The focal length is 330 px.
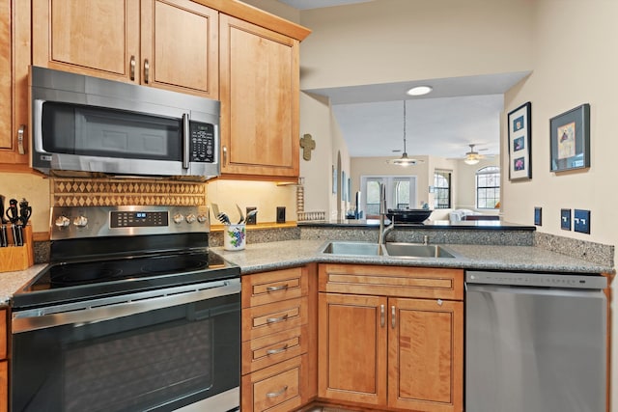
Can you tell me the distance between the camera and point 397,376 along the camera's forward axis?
1.70 metres

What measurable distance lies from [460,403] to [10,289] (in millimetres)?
1961

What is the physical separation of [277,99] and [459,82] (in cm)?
130

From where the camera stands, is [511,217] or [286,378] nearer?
[286,378]

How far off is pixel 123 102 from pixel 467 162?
783 centimetres

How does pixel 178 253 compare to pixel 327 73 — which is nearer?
pixel 178 253

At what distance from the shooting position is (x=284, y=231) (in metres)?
2.41

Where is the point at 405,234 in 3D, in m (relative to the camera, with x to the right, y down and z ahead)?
(0.67, 0.20, 2.33)

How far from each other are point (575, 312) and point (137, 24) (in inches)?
95.3

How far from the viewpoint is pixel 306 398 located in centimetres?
177

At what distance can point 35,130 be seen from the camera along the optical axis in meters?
1.31

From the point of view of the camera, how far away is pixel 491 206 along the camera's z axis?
9641mm

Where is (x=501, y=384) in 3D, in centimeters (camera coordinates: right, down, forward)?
(92, 85, 158)

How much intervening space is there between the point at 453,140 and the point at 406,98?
4836mm

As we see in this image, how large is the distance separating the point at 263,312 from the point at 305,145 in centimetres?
137

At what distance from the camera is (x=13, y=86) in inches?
52.6

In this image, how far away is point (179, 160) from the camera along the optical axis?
64.4 inches

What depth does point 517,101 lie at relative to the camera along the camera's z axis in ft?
7.72

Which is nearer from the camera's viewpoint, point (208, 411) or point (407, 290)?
point (208, 411)

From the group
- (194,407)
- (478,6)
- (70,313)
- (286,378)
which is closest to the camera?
(70,313)

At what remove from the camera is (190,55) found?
1.74 metres

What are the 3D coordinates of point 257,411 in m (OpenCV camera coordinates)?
(-0.25, 0.99, 1.59)

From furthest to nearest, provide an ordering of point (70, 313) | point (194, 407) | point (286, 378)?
point (286, 378), point (194, 407), point (70, 313)
